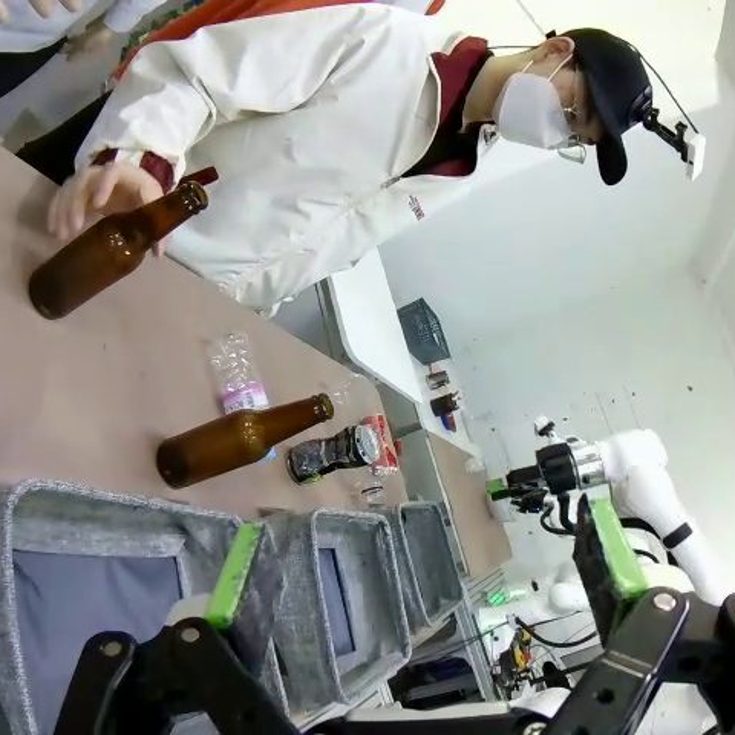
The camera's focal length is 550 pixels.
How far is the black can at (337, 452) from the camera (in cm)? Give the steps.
True size ~ 13.6 cm
Edges: (288, 467), (376, 441)
Apparent size = sqrt((376 - 288)**2 + (467 - 441)**2) = 92 px
Distance = focal length * true size / apparent size = 550 * 13.6 / 92 = 81.3 cm
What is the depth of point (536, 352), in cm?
369.8
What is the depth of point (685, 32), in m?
1.79
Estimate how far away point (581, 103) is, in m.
0.67
